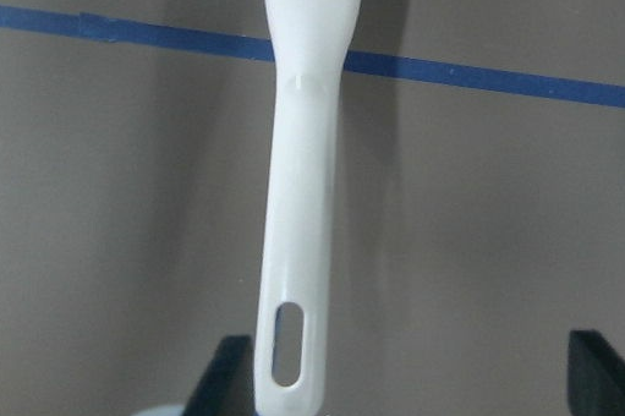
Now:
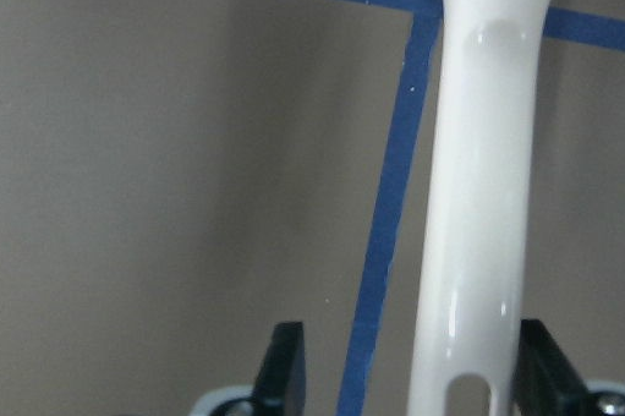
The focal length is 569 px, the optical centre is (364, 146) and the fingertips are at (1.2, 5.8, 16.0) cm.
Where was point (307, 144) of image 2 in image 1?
[215, 164]
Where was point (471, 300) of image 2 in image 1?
[291, 254]
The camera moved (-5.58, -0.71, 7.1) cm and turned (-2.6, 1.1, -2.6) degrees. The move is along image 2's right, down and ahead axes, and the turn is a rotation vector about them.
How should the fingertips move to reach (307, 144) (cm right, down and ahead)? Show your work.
Same point in image 1: (215, 164)
Lens distortion: small
With the camera's turn undone = (215, 164) rotated by (2.6, -1.1, 2.6) degrees = (203, 131)
Parallax in x = 203 − 307 = -104 px
Pixels from centre = 203 − 364 = -161 px
Depth = (focal length × move right − pixels from centre × move ahead) / parallax = (569 × (-5.58) − (-161) × 7.1) / (-104) = (-3175.02 − (-1143.1)) / (-104) = -2031.92 / (-104) = 19.5 cm
Right of the camera = (x − centre x) × depth / focal length = (307 − 364) × 19.5 / 569 = -2.0 cm
Down from the camera = (y − centre y) × depth / focal length = (144 − 146) × 19.5 / 569 = -0.1 cm
From the fingertips = (right, down, depth) − fingertips = (-2.0, -0.1, 19.5) − (1.2, 5.8, 16.0) = (-3.2, -5.9, 3.5) cm
Between the fingers? no
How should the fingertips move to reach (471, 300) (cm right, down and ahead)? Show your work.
Same point in image 1: (291, 254)
Lens distortion: small
With the camera's turn undone = (291, 254) rotated by (2.6, -1.1, 2.6) degrees = (276, 224)
Parallax in x = 276 − 471 = -195 px
Pixels from centre = 276 − 364 = -88 px
Depth = (focal length × move right − pixels from centre × move ahead) / parallax = (569 × (-5.58) − (-88) × 7.1) / (-195) = (-3175.02 − (-624.8)) / (-195) = -2550.22 / (-195) = 13.1 cm
Right of the camera = (x − centre x) × depth / focal length = (471 − 364) × 13.1 / 569 = 2.5 cm
Down from the camera = (y − centre y) × depth / focal length = (300 − 146) × 13.1 / 569 = 3.5 cm
From the fingertips = (right, down, depth) − fingertips = (2.5, 3.5, 13.1) − (1.2, 5.8, 16.0) = (1.3, -2.3, -2.9) cm
Between the fingers? no
